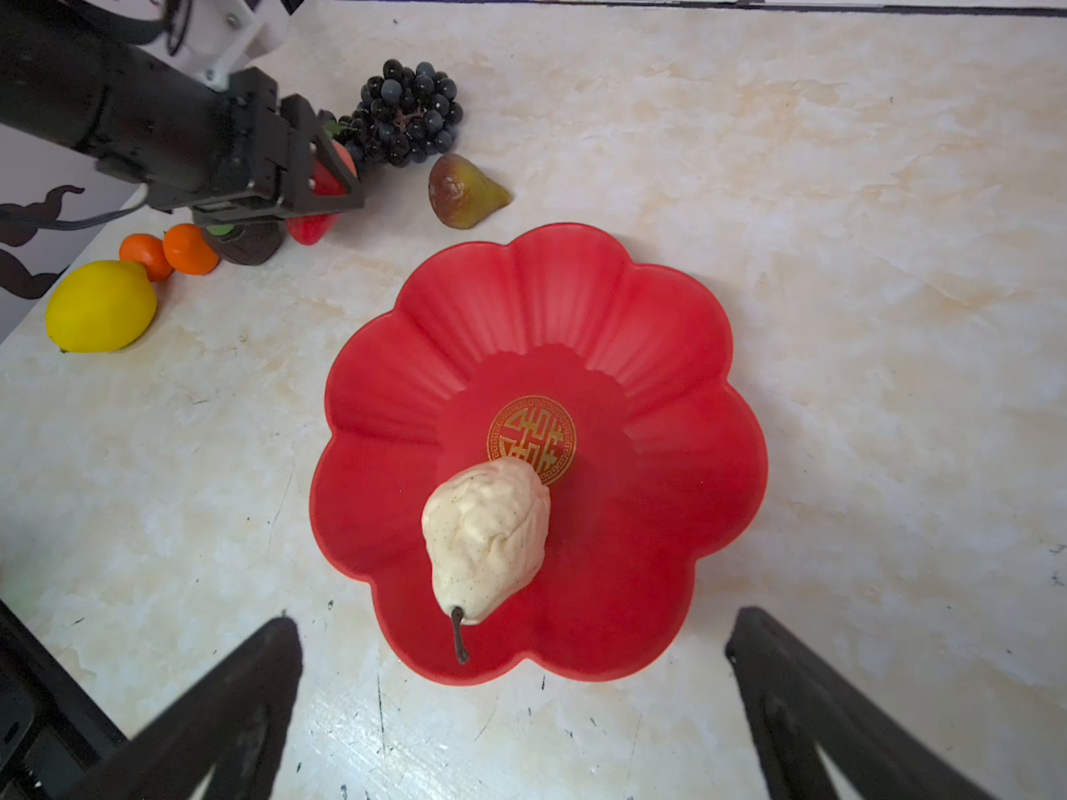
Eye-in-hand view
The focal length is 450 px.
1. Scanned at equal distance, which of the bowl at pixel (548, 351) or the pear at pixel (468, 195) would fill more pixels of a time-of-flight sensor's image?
the bowl
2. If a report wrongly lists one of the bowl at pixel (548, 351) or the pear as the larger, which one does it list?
the pear
